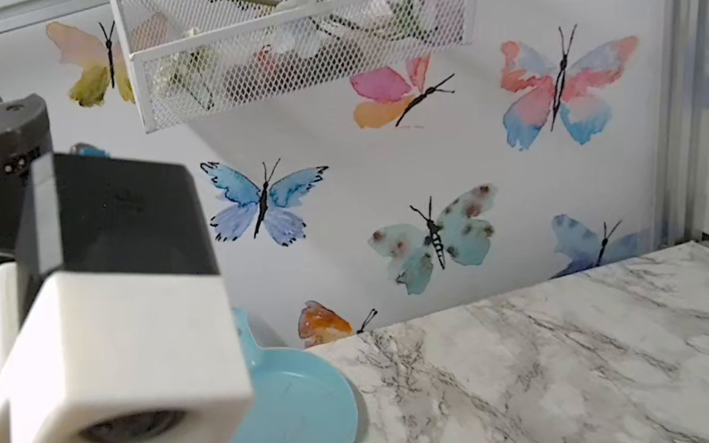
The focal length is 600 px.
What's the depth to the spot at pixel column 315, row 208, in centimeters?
Around 70.6 centimeters.
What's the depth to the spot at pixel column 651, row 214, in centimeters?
Around 84.3 centimeters.
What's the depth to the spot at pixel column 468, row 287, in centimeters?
Around 80.1 centimeters.
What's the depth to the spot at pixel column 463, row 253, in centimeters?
Around 78.4 centimeters.
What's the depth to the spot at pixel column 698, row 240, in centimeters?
Around 83.2 centimeters.
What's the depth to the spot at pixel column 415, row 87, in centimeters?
Around 70.4 centimeters.
